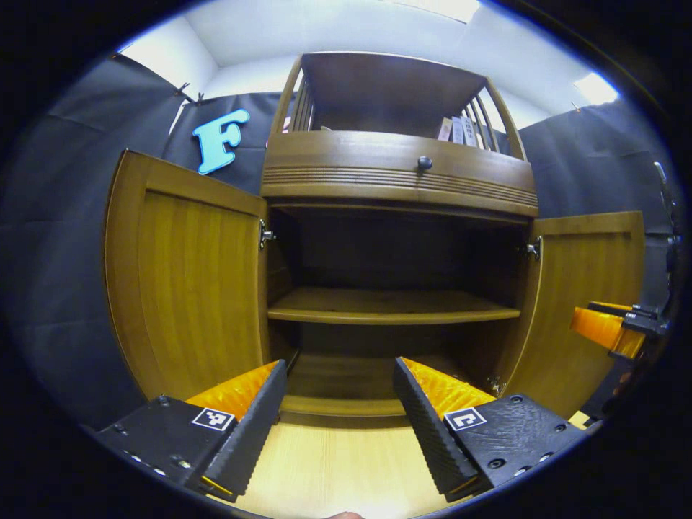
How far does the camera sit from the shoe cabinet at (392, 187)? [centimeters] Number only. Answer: 34.5
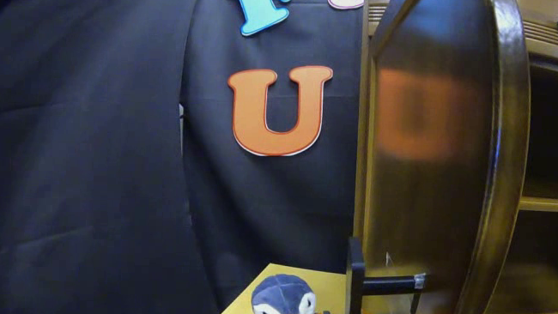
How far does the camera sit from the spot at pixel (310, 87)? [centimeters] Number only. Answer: 74.3
